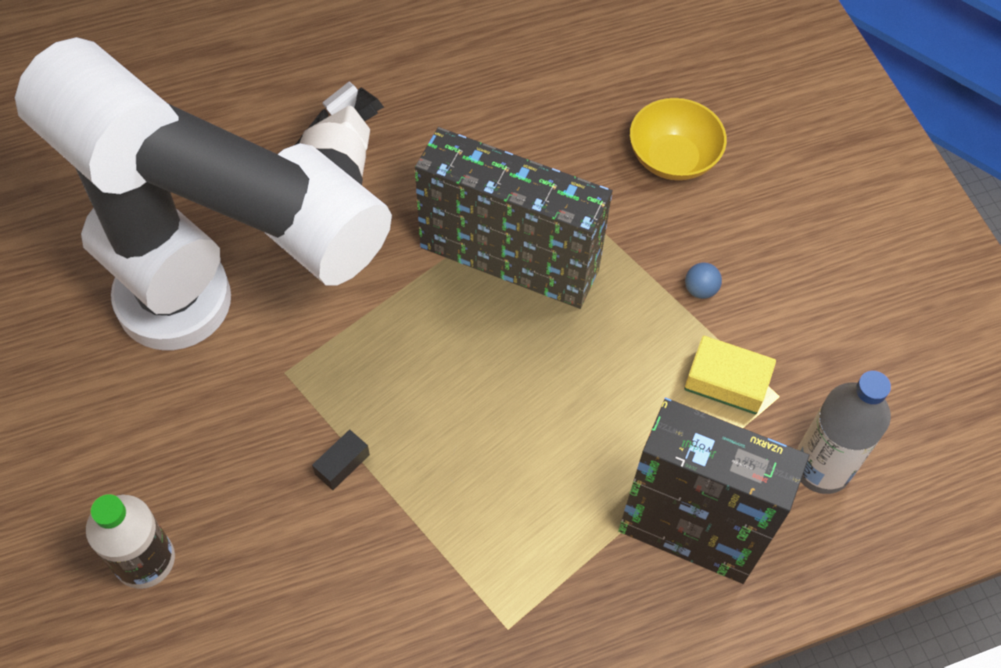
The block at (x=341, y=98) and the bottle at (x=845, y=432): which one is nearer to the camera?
The bottle.
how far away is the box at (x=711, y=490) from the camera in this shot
Approx. 1.13 m.
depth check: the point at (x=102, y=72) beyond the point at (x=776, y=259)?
Nope.
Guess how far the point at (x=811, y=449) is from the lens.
Approx. 1.29 m.
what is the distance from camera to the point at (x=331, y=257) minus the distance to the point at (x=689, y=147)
Approx. -0.35 m.
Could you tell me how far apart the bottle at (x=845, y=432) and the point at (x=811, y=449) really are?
Approx. 0.08 m.
